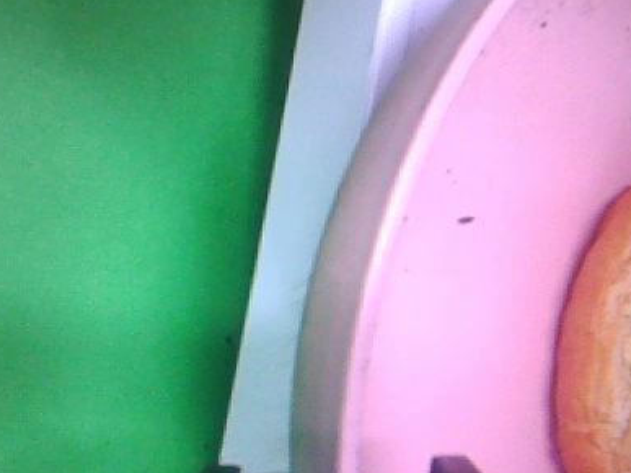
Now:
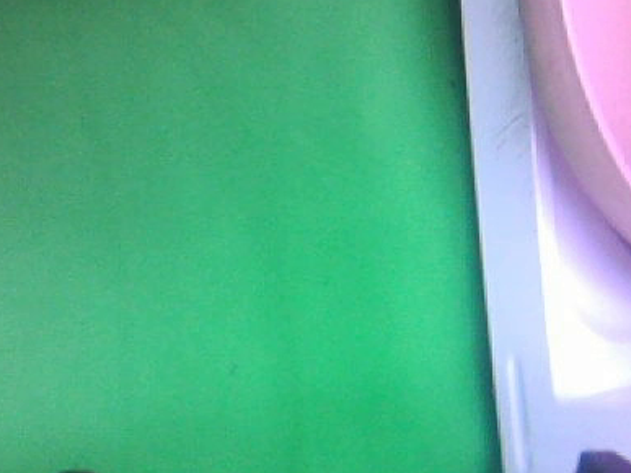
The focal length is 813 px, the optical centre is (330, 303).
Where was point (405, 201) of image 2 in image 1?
out of view
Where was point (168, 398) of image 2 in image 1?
out of view
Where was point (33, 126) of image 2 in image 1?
out of view
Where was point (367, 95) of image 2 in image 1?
[68, 350]
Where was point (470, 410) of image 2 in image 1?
out of view
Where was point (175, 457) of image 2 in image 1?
out of view
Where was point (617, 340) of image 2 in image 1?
out of view
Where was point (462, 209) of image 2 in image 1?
out of view
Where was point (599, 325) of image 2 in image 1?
out of view
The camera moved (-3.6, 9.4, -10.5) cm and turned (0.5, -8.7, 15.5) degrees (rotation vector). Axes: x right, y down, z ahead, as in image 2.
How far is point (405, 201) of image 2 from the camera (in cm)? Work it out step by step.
In image 1: out of view, so can't triangulate
Depth ≈ 28.9 cm
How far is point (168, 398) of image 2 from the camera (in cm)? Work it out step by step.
In image 1: out of view, so can't triangulate
Depth ≈ 24.3 cm
